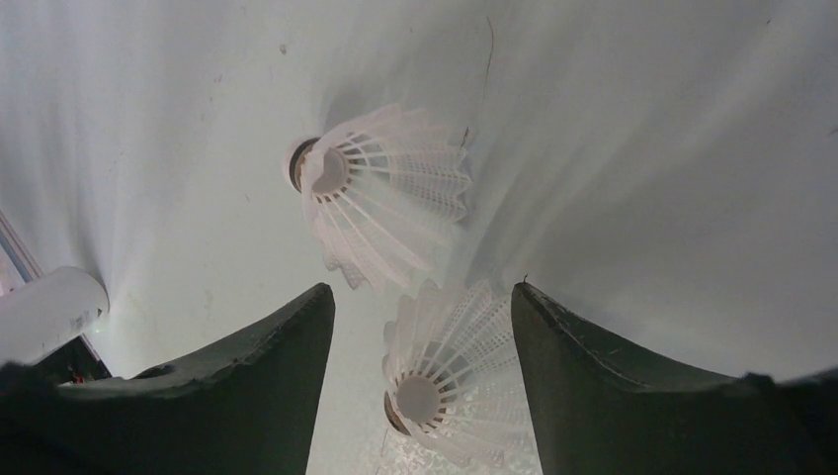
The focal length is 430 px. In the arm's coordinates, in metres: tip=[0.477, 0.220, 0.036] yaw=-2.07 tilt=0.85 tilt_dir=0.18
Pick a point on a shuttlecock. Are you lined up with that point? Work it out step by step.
Shuttlecock: at (379, 180)
Spot straight below the gripper: (459, 269)
Error right in the image ≈ -0.037 m
Error up in the image ≈ 0.033 m
Image right, in the arm's axes = (cos(yaw), sin(yaw)) = (cos(-2.07), sin(-2.07)) = (-0.479, -0.878)
Image up, in the arm's axes = (-sin(yaw), cos(yaw)) = (0.878, -0.479)
Move = error right · image right + error up · image up = -0.037 · (-0.479, -0.878) + 0.033 · (0.878, -0.479) = (0.047, 0.017) m
New position = tip + move = (0.477, 0.220) + (0.047, 0.017) = (0.524, 0.237) m
Distance to move = √(0.047² + 0.017²) = 0.050 m
Lined up (within 0.02 m)? 0.050 ≥ 0.02, so no
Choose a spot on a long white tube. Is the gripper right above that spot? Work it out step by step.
Long white tube: at (53, 307)
Spot straight below the gripper: (459, 269)
Error right in the image ≈ -0.407 m
Error up in the image ≈ -0.101 m
Image right, in the arm's axes = (cos(yaw), sin(yaw)) = (cos(-2.07), sin(-2.07)) = (-0.479, -0.878)
Image up, in the arm's axes = (-sin(yaw), cos(yaw)) = (0.878, -0.479)
Move = error right · image right + error up · image up = -0.407 · (-0.479, -0.878) + (-0.101) · (0.878, -0.479) = (0.106, 0.406) m
New position = tip + move = (0.477, 0.220) + (0.106, 0.406) = (0.583, 0.626) m
Distance to move = √(0.106² + 0.406²) = 0.420 m
Lined up (within 0.02 m)? 0.420 ≥ 0.02, so no
